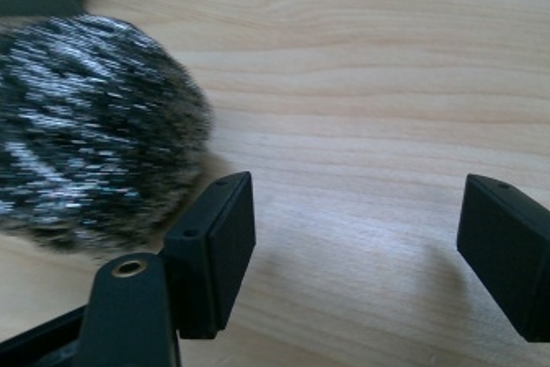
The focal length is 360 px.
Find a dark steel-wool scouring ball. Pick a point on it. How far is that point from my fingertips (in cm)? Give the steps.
Where the fingertips would meet: pixel (355, 206), depth ~ 11.2 cm
Dark steel-wool scouring ball: pixel (95, 110), depth ~ 8.1 cm
Forward = object depth - fingertip depth = 8.1 - 11.2 = -3.1 cm
Right of the fingertips ~ -6.2 cm
Down from the fingertips ~ -2.4 cm
Straight-line distance = sqrt(forward**2 + right**2 + down**2) = sqrt((-3.1)**2 + (-6.2)**2 + (-2.4)**2) = 7.3 cm
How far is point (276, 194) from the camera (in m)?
0.12
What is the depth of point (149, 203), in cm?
9.3
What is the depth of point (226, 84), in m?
0.15
